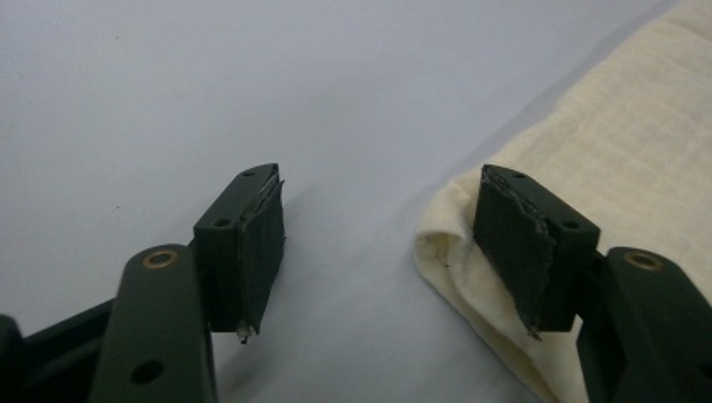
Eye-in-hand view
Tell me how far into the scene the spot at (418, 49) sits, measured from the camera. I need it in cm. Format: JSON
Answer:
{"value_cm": 14.6}
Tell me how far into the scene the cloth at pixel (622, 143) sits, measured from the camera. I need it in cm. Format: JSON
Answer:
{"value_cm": 12.7}
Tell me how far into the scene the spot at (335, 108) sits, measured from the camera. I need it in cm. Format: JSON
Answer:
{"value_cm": 13.1}
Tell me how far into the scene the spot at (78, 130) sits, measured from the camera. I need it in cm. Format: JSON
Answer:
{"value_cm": 12.2}
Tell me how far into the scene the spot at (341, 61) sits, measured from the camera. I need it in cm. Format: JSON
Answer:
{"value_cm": 14.2}
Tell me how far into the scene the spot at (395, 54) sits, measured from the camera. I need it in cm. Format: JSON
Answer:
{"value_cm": 14.4}
